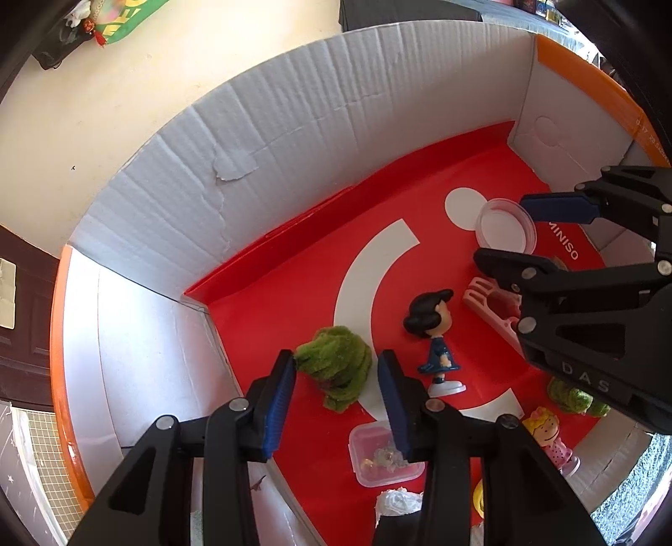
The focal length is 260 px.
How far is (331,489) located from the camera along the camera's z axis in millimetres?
133

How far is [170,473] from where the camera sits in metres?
0.045

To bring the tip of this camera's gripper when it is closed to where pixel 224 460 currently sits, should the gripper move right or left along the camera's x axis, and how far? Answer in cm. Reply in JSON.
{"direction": "left", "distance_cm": 2.9}

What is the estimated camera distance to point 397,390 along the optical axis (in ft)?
0.285

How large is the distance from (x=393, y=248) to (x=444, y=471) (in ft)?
0.450

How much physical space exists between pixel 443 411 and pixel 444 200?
14.6 centimetres

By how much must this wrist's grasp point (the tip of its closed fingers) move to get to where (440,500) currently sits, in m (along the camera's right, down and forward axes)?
(0.024, 0.012, -0.090)

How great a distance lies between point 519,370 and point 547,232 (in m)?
0.105

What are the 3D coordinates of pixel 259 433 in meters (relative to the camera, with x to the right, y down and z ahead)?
(-0.023, 0.043, 0.068)

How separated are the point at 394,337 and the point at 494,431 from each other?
9.2cm

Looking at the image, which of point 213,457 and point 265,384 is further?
point 265,384

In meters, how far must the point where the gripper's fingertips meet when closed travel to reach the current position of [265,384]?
0.048

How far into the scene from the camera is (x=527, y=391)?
0.405ft

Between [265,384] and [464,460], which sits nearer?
[464,460]

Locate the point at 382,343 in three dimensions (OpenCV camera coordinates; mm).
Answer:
(28, 31, 151)

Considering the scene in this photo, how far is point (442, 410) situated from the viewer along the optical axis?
0.236ft

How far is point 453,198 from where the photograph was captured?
0.538ft

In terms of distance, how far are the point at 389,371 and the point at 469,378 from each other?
7.3 centimetres

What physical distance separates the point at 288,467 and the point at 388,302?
130 mm

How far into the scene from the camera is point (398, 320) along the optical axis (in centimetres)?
15.3

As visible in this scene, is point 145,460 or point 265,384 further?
point 265,384

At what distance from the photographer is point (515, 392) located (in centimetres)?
12.6

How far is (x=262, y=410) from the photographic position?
7.6cm

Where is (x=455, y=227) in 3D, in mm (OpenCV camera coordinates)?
(81, -44, 159)
